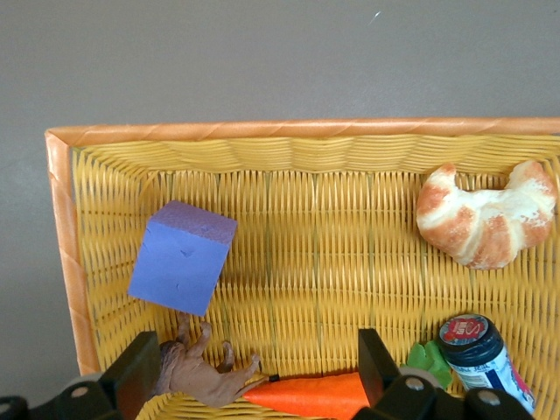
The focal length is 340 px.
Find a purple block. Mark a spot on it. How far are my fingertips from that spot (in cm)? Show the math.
Where the fingertips would meet: pixel (259, 334), depth ~ 16.4 cm
Purple block: pixel (182, 256), depth ~ 23.9 cm
Forward = object depth - fingertip depth = 23.9 - 16.4 = 7.5 cm
Right of the fingertips ~ -6.0 cm
Down from the fingertips ~ -2.8 cm
Distance = sqrt(forward**2 + right**2 + down**2) = sqrt(7.5**2 + (-6.0)**2 + (-2.8)**2) = 10.0 cm
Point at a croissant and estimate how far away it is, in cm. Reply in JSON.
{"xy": [486, 214], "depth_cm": 25.2}
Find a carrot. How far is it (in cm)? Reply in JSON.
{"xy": [306, 395], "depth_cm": 30.2}
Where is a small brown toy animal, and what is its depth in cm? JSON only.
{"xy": [197, 374], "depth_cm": 27.6}
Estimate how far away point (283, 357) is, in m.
0.320
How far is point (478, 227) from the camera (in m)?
0.251
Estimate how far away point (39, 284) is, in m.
0.323
